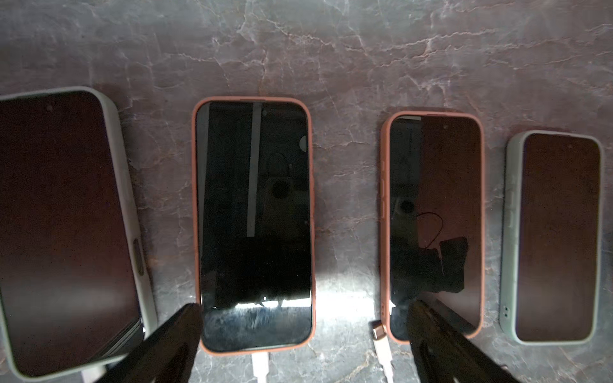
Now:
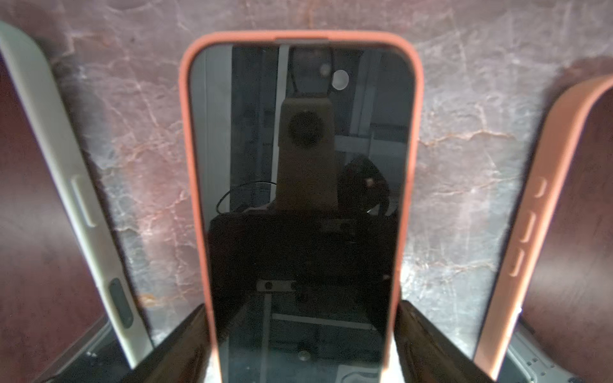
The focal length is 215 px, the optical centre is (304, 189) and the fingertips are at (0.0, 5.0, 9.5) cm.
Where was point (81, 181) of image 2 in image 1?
[126, 174]
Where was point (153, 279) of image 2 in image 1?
[160, 244]
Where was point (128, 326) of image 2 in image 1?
[141, 274]
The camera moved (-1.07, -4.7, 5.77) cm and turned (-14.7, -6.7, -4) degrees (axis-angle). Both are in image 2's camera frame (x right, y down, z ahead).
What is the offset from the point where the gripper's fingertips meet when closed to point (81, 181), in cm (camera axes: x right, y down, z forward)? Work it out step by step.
Same point in image 1: (126, 174)
Lens distortion: small
Corrected for the turn = (126, 174) rotated by (14.7, 6.7, 4) degrees = (160, 109)
Parallax in x = 160 - 81 = 79 px
Pixels from centre = 160 - 304 = -144 px
Depth = (focal length * move right - pixels from centre * move ahead) / parallax = (215 * (-1.07) - (-144) * 5.77) / 79 = (-230.05 - (-830.88)) / 79 = 600.83 / 79 = 7.6 cm
Right of the camera = (x - centre x) * depth / focal length = (81 - 304) * 7.6 / 215 = -7.9 cm
Down from the camera = (y - centre y) * depth / focal length = (181 - 189) * 7.6 / 215 = -0.3 cm
From the fingertips = (right, down, depth) - fingertips = (-7.9, -0.3, 7.6) - (0.0, 5.0, 9.5) = (-7.9, -5.3, -1.9) cm
Between the fingers? no
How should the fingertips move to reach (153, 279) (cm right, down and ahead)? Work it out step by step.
Same point in image 1: (160, 244)
Lens distortion: small
Corrected for the turn = (160, 244) rotated by (14.7, 6.7, 4) degrees = (196, 178)
Parallax in y = 178 - 279 = -101 px
Pixels from centre = 178 - 189 = -11 px
Depth = (focal length * move down - pixels from centre * move ahead) / parallax = (215 * (-4.7) - (-11) * 5.77) / (-101) = (-1010.5 - (-63.47)) / (-101) = -947.03 / (-101) = 9.4 cm
Right of the camera ~ -6.6 cm
Down from the camera ~ 3.7 cm
From the fingertips = (right, down, depth) - fingertips = (-6.6, 3.7, 9.4) - (0.0, 5.0, 9.5) = (-6.6, -1.3, -0.1) cm
Between the fingers? no
